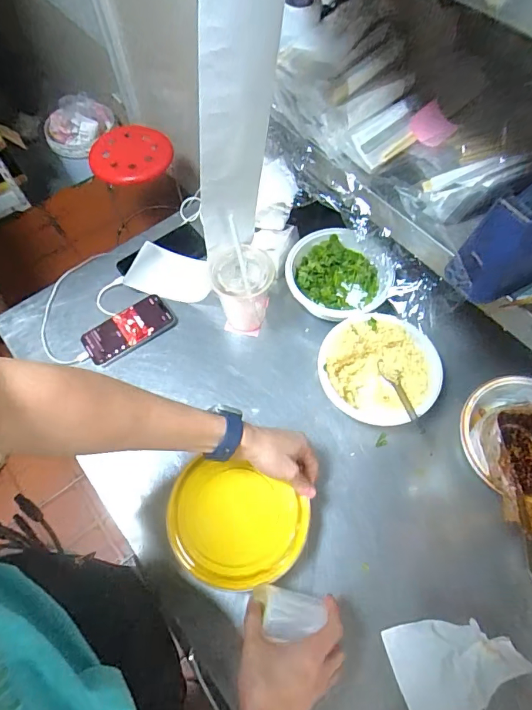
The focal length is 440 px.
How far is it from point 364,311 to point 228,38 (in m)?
0.39

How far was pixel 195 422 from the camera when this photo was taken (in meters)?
0.45

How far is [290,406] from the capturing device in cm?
65.8

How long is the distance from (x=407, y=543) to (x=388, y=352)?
26.8 cm

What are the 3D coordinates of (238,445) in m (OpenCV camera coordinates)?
(-0.030, 0.101, 0.488)

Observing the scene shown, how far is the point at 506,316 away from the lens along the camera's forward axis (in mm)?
460

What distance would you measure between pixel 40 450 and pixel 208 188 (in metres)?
0.38

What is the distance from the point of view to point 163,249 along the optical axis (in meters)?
0.76

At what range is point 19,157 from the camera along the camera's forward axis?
2.14m

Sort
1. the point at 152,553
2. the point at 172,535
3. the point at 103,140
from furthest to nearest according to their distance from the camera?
the point at 103,140, the point at 152,553, the point at 172,535

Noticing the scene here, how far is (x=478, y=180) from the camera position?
48.4cm

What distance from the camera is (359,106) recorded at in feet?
1.81

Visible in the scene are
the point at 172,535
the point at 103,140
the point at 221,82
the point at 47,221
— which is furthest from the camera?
the point at 47,221

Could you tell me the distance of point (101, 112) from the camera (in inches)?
81.61

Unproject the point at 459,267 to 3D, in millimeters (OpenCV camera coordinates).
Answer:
(200, -91, 453)

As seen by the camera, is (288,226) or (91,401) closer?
(91,401)

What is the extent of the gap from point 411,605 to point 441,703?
96 mm

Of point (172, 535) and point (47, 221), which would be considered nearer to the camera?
point (172, 535)

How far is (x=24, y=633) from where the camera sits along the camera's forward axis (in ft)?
0.96

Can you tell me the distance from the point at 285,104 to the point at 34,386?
0.46m

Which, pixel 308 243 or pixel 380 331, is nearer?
pixel 380 331

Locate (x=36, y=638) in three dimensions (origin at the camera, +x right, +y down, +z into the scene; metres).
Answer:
(-0.156, 0.193, 0.297)

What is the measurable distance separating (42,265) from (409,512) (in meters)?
1.91
